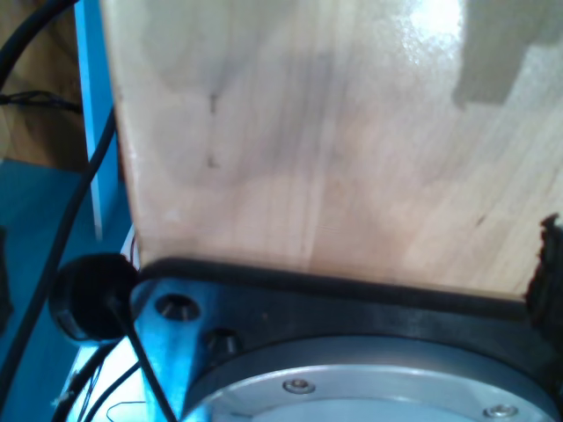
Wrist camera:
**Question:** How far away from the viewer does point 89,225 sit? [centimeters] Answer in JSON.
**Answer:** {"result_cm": 138.8}

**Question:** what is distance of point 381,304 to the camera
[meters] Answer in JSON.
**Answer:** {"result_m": 0.135}

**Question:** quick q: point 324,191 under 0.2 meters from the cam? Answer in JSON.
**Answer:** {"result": true}

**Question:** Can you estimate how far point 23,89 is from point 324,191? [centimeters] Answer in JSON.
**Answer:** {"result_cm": 136.9}

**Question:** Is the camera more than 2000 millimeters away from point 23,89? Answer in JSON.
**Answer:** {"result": false}

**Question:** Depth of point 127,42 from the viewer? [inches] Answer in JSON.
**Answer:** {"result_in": 3.9}

